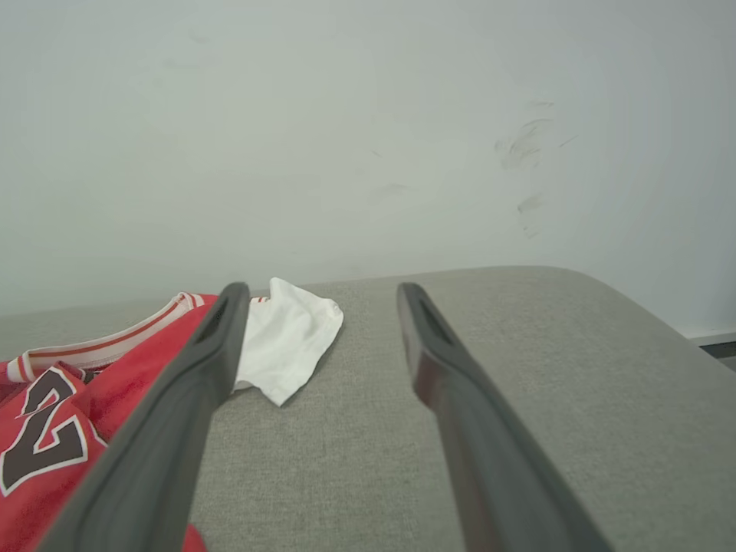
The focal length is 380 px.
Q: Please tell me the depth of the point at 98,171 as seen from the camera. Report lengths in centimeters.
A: 48.2
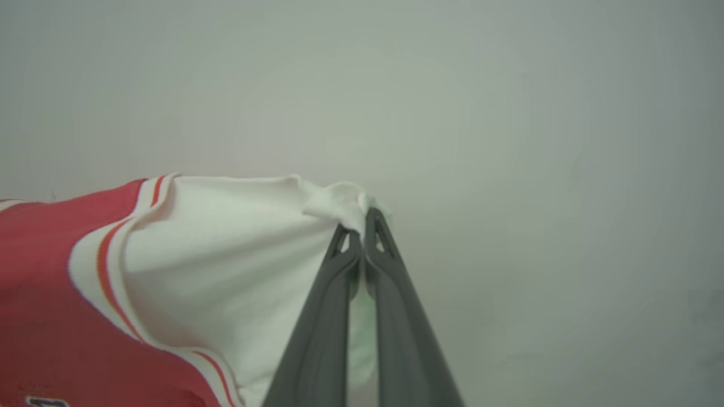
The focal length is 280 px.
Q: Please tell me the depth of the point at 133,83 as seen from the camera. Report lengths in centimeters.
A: 17.9
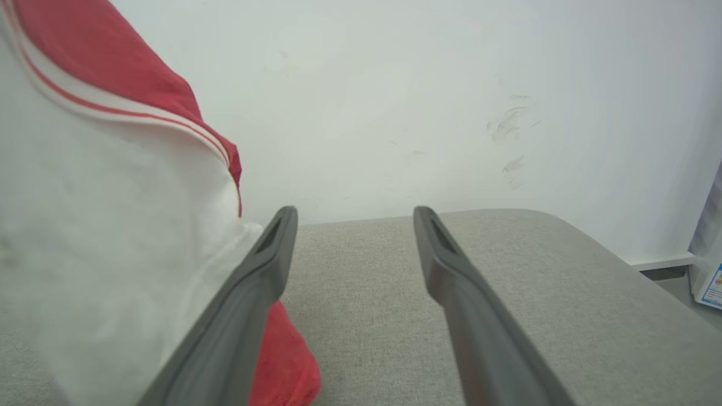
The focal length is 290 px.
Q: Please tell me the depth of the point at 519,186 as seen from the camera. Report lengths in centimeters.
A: 64.8
